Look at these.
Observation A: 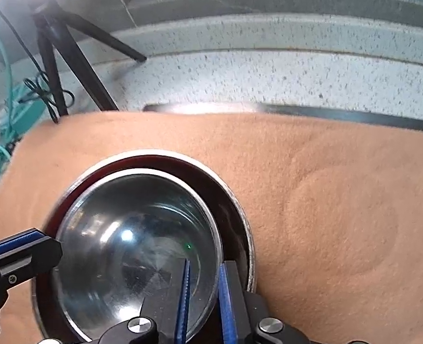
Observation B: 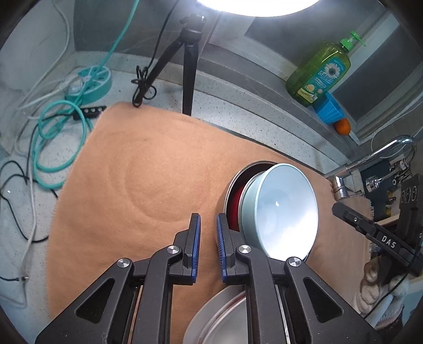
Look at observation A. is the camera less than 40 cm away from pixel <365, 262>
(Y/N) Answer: Y
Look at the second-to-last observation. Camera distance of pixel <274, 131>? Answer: 24.8 cm.
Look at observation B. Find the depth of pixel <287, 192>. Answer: I'd estimate 17.3 cm.
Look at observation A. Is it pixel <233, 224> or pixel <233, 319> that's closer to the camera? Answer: Pixel <233, 319> is closest.
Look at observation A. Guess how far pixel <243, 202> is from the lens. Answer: Its depth is about 22.5 cm.
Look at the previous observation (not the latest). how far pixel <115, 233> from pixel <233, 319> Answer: I'd say 11.3 cm.
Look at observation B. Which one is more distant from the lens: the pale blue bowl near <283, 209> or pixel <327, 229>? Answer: It would be pixel <327, 229>.
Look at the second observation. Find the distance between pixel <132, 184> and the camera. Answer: The camera is 19.2 cm from pixel <132, 184>.
